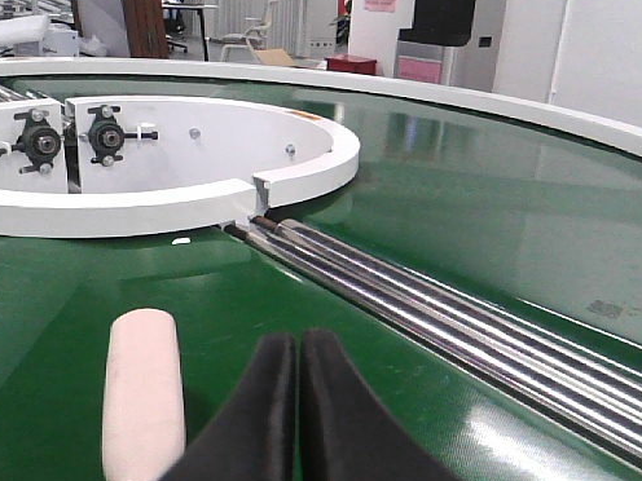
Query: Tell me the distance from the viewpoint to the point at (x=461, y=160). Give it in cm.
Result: Approx. 102.8 cm.
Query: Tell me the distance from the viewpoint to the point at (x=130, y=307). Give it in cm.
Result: Approx. 51.2 cm.
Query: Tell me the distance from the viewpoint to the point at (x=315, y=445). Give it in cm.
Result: Approx. 9.7 cm.
